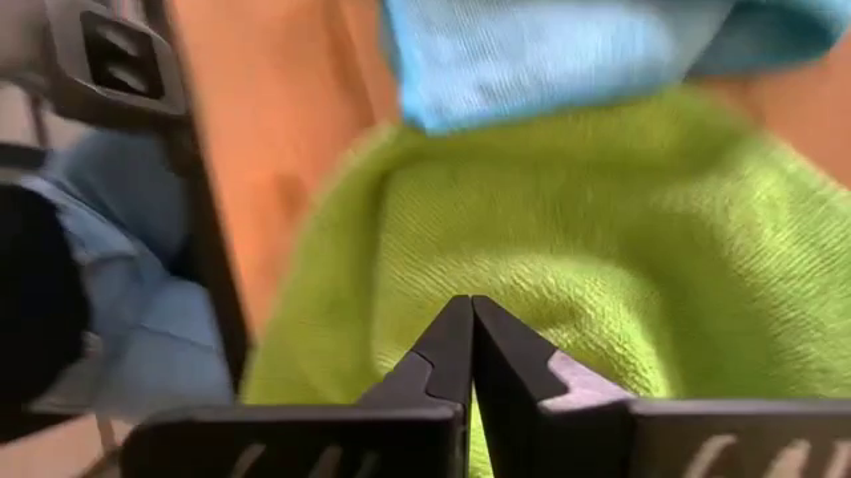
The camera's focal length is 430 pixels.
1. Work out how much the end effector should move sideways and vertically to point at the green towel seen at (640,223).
2.3 inches right and 0.4 inches up in the end effector's frame.
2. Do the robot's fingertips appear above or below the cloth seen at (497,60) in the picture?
The robot's fingertips appear below the cloth seen at (497,60) in the picture.
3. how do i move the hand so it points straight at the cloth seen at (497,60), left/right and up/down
0.4 inches right and 2.4 inches up to line up with the cloth seen at (497,60).
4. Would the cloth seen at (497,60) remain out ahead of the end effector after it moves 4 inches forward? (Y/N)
N.
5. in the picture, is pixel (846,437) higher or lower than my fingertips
Pixel (846,437) is lower in the picture.
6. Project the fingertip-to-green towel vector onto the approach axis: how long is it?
1.5 inches along the approach axis.
